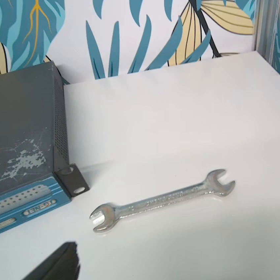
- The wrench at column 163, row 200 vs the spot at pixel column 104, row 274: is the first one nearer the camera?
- No.
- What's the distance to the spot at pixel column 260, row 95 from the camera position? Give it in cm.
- 32.5 cm.
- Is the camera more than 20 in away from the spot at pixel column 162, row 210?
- No.
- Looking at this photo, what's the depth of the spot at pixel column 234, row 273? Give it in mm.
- About 176 mm.
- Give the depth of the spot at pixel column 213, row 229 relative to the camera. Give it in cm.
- Estimated at 20.5 cm.
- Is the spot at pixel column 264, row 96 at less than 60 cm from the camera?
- Yes.
